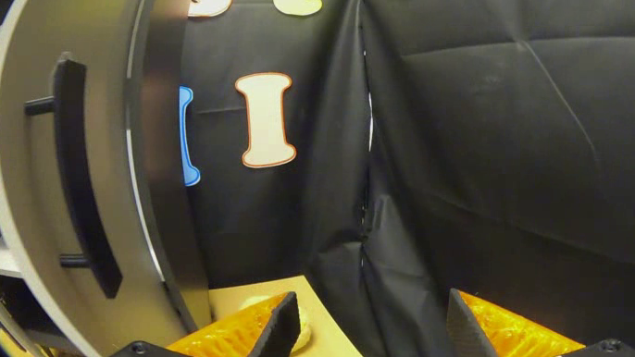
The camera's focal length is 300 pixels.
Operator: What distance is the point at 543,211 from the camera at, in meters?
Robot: 0.38
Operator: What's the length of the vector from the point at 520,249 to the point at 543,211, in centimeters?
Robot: 10
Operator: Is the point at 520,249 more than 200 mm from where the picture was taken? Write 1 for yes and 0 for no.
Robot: 1
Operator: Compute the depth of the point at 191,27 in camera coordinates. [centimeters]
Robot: 71
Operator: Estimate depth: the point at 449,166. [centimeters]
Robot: 60
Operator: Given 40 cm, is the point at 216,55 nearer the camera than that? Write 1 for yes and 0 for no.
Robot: 0
